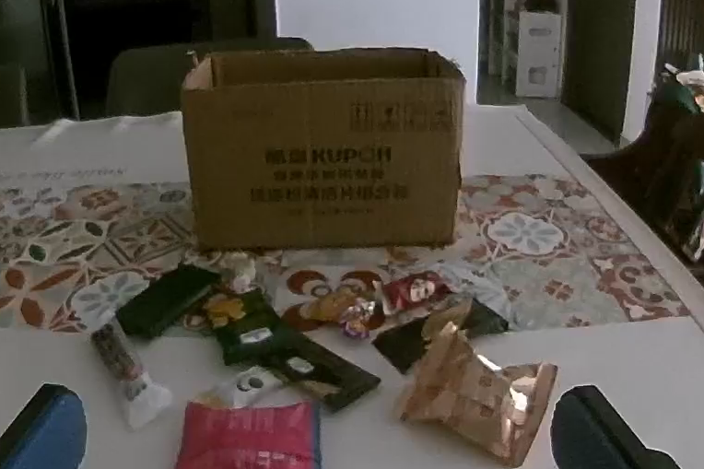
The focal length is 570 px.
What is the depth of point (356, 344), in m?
0.386
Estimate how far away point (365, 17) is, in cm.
156.9
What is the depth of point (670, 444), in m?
0.277
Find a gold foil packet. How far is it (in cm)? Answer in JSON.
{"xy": [492, 405], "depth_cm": 29.1}
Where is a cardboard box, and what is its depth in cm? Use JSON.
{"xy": [308, 147], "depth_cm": 45.6}
